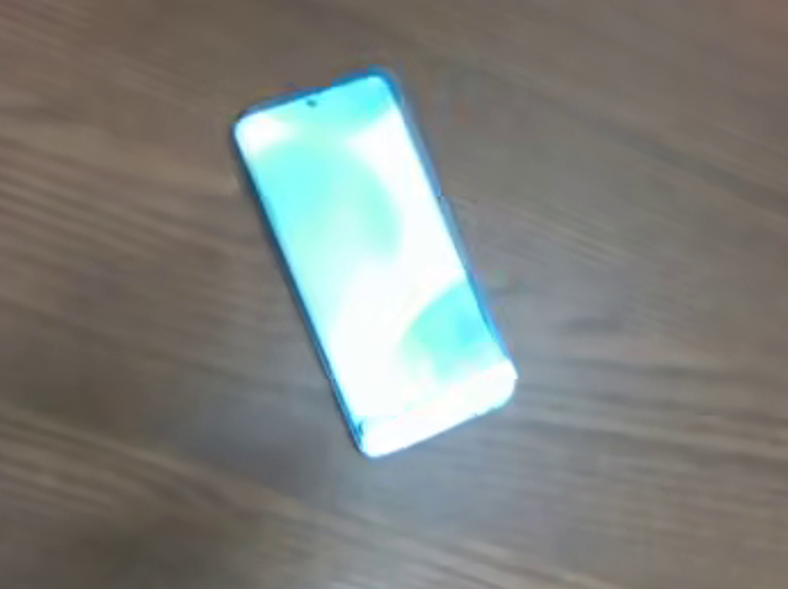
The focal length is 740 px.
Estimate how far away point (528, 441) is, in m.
0.346
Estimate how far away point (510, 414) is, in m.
0.344
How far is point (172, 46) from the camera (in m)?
0.319
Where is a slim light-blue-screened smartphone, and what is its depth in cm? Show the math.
Location: (412, 352)
Edges: (306, 93), (444, 428)
Apparent size = sqrt((444 - 306)^2 + (428 - 93)^2) = 362 px
Actual size ≈ 15.8 cm
Depth = focal length * actual size / apparent size = 740 * 15.8 / 362 = 32.3 cm
